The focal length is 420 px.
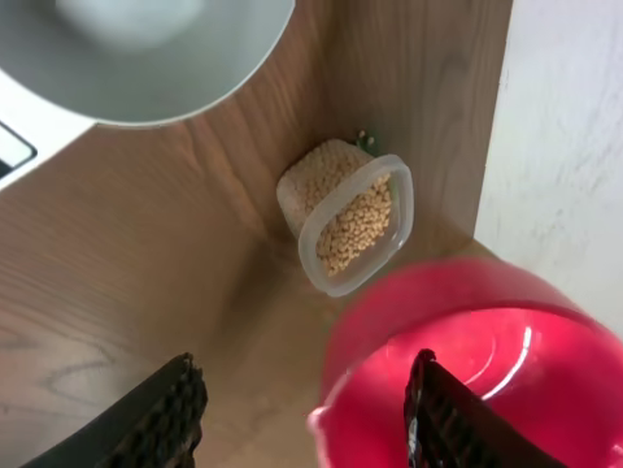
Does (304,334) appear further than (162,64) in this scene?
Yes

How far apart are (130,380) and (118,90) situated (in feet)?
1.17

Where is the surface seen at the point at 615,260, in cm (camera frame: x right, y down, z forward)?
(42.4, 3.7, 58.5)

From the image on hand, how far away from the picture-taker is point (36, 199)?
24.7cm

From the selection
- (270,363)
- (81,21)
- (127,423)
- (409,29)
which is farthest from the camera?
(270,363)

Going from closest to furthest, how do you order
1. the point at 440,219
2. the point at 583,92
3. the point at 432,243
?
the point at 583,92, the point at 440,219, the point at 432,243

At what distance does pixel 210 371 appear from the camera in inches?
21.05

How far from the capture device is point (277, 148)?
0.35 metres

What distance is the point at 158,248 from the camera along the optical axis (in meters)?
0.34

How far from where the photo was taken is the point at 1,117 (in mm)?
189

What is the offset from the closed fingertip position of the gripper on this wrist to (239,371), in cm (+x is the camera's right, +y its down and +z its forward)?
(-9.9, 15.8, 49.5)

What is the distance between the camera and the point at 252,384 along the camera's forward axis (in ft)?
2.14

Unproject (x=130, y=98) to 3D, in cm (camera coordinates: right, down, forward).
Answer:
(-7.3, -5.4, 16.8)

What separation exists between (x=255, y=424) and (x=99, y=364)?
19.04 inches

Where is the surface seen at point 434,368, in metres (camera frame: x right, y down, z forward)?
(0.027, 0.029, 0.092)

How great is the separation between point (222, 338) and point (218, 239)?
0.17m

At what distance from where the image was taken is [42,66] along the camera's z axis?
0.475ft

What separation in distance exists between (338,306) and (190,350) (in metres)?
0.26

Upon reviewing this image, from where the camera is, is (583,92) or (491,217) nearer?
(583,92)

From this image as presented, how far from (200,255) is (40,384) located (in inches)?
6.73

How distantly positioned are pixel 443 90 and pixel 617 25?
0.498ft

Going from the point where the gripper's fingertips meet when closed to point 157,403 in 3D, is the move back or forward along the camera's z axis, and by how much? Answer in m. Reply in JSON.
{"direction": "back", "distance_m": 0.020}

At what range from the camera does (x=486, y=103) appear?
1.737 ft

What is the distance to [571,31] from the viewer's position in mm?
398

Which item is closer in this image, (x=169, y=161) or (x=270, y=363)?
(x=169, y=161)

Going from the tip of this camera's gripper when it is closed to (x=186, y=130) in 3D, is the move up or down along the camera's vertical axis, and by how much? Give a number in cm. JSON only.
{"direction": "up", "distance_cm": 10.2}

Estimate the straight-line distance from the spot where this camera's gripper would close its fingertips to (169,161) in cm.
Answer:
23.1
